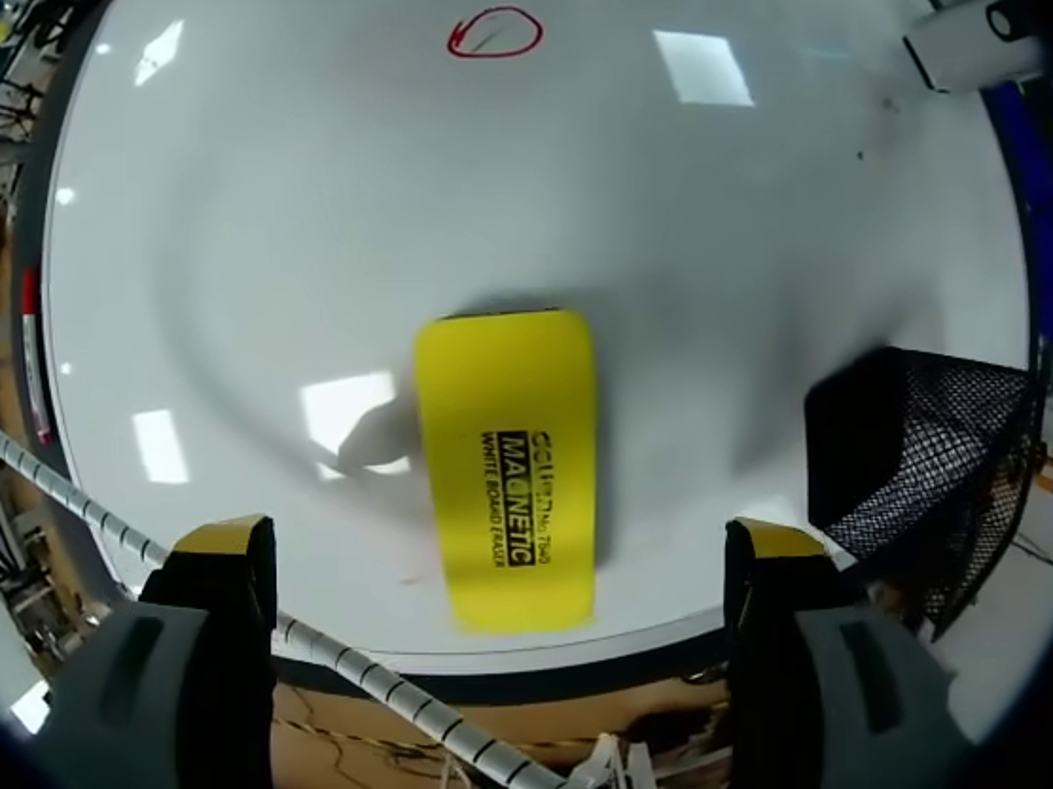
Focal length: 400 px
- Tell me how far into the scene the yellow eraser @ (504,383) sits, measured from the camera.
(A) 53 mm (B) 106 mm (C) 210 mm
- B
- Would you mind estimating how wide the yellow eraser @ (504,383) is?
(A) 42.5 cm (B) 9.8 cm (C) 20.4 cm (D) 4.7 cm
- D
